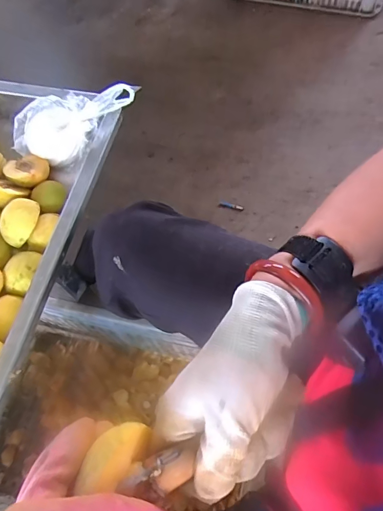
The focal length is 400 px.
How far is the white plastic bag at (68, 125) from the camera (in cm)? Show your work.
Edges: (13, 121), (133, 100)
Real span ≈ 17.4 cm
Span in the image = √((133 - 13)² + (121 - 100)²) = 122 px
Distance from the camera = focal length · real span / span in the image = 400 · 17.4 / 122 = 57.0 cm
